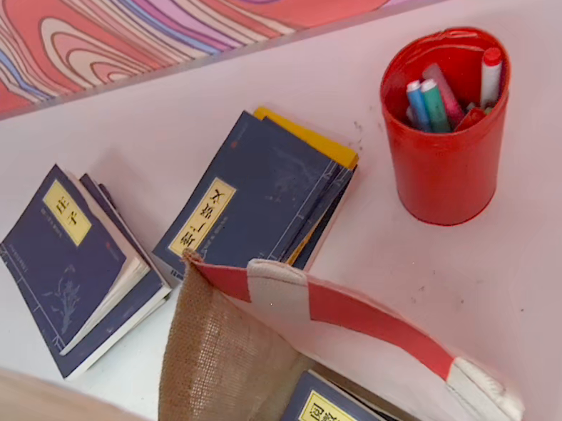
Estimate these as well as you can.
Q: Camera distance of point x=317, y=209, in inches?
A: 20.6 inches
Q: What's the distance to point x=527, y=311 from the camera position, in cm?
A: 44.4 centimetres
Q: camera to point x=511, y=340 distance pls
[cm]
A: 43.7 centimetres
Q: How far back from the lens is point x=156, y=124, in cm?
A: 71.7 centimetres
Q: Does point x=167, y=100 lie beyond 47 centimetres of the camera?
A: yes
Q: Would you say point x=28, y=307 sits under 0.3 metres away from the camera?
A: no
